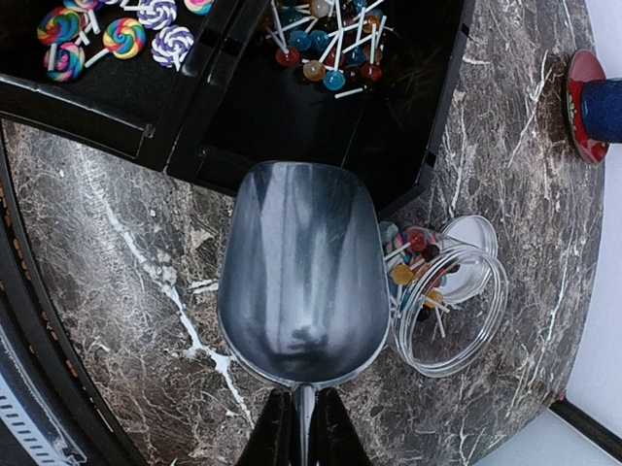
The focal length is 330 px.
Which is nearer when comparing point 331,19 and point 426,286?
point 331,19

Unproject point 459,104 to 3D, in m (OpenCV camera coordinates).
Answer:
(0.139, -0.114, 0.257)

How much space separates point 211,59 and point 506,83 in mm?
300

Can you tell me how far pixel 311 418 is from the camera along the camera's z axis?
77 mm

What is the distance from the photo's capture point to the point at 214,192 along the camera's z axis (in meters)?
0.22

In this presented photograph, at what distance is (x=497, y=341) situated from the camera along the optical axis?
13.83 inches

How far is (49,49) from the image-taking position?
129mm

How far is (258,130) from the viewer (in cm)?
20.7

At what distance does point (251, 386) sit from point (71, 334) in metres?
0.15

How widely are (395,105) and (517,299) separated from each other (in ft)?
0.99

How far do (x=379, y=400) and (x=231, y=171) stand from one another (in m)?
0.28

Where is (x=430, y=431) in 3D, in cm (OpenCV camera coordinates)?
(16.6, 25.6, 35.7)

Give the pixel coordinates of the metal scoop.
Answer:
[296, 277]

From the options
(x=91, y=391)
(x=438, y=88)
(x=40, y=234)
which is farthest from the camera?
(x=91, y=391)

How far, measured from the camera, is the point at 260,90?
0.655ft

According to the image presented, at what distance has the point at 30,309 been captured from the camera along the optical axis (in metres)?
0.19

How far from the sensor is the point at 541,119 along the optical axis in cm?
29.5

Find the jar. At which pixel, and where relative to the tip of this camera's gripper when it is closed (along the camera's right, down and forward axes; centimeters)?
[455, 316], offset (15.9, 3.3, 21.9)

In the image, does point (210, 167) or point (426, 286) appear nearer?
point (210, 167)
